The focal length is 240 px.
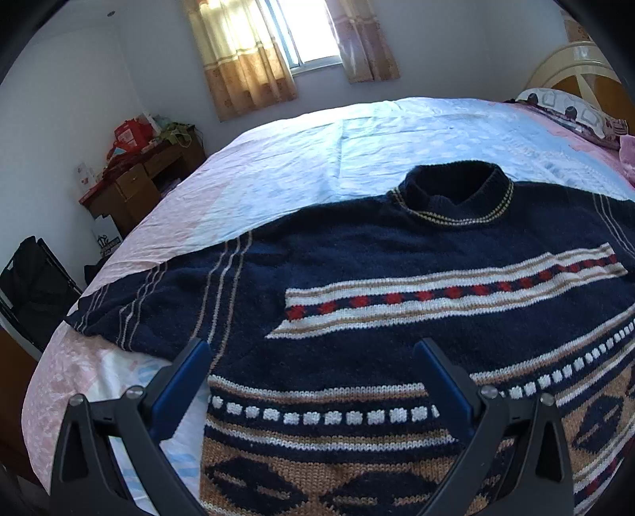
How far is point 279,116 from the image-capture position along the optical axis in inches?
68.94

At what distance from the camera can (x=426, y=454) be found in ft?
0.291

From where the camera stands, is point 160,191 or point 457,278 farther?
point 160,191

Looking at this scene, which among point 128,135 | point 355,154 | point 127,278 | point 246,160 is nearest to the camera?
point 127,278

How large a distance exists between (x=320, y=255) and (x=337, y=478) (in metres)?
0.186

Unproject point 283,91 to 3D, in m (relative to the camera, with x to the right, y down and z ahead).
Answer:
(-0.215, -1.440, 1.551)

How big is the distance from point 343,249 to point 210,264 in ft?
0.535

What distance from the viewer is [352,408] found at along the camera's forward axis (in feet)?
0.399

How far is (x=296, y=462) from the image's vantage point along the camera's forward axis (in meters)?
0.102

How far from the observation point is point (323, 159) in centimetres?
44.6

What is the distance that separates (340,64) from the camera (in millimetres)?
1383

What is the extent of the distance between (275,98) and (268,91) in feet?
0.302

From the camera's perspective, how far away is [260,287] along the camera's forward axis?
222mm

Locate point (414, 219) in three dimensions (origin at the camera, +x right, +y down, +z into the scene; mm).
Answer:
(107, -53, 229)

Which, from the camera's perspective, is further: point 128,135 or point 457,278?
point 128,135

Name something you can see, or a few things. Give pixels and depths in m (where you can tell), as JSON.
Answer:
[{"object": "wooden desk", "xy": [138, 187], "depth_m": 1.319}, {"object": "black bag", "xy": [31, 285]}, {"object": "bed sheet", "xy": [317, 158], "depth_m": 0.459}, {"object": "headboard", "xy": [580, 67]}, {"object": "navy knit sweater", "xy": [357, 269], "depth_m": 0.204}]

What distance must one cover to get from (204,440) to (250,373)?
0.060 meters

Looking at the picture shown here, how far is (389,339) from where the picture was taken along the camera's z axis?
0.490 feet
